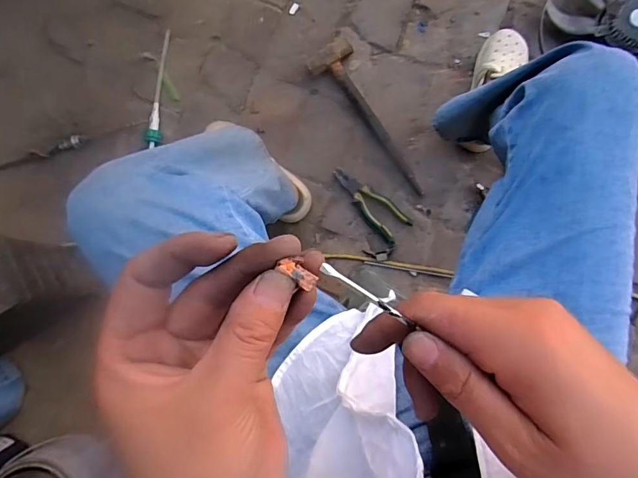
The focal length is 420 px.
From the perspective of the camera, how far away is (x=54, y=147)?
0.937 metres

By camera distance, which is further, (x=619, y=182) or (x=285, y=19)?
(x=285, y=19)

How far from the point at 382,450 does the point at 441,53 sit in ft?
2.766

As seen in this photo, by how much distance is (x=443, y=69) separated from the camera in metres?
0.903

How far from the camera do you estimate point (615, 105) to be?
392 millimetres

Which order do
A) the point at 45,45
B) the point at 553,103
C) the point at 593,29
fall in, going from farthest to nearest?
the point at 45,45 > the point at 593,29 > the point at 553,103

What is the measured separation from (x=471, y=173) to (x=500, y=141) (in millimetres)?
361

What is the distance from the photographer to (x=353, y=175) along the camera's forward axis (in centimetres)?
89.8

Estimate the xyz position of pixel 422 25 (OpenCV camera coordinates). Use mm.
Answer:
(224, -462, 899)

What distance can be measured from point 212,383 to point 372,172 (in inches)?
30.55

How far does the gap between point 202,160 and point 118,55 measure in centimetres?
46.9

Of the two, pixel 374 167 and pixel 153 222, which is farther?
pixel 374 167

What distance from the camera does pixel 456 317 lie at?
0.166 meters

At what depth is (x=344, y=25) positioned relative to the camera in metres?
0.906

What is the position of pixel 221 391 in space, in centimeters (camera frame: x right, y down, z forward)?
(-3.6, 5.7, 16.2)

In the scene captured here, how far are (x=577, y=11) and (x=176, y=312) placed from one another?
1.055m

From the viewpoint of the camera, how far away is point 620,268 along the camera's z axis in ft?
1.291

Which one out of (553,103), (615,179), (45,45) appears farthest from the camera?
(45,45)

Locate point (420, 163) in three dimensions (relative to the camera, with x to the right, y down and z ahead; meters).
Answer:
(0.218, -0.162, 0.887)

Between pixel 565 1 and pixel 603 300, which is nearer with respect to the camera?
pixel 603 300

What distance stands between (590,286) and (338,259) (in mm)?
536

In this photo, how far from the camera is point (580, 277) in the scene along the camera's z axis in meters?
0.395

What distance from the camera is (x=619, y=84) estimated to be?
0.393 meters
